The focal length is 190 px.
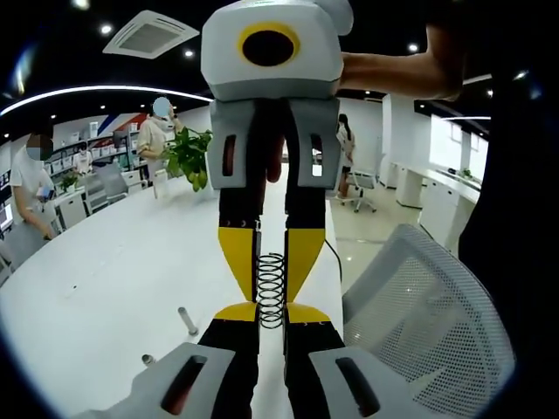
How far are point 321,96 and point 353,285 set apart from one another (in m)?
0.295

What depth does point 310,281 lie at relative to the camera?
334 millimetres

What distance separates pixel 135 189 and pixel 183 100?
457.9 centimetres

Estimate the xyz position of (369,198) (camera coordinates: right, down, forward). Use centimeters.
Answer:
(183.6, -36.7, 322.3)

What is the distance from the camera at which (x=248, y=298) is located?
10.0 centimetres

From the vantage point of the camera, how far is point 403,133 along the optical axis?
3.365 meters

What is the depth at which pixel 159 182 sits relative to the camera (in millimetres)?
800

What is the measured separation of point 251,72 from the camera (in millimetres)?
72

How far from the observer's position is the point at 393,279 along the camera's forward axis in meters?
0.219

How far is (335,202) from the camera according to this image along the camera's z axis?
10.083ft

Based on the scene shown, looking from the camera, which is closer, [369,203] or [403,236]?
[403,236]

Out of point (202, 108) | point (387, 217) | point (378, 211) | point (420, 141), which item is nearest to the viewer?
point (387, 217)

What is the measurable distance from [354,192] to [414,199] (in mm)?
1249

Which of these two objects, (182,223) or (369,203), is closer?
(182,223)

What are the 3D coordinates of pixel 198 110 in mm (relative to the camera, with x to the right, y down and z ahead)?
(-2659, -3740, 5256)

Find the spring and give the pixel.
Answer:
(272,287)

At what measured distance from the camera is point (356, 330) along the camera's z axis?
9.26 inches

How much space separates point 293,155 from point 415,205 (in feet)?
12.478
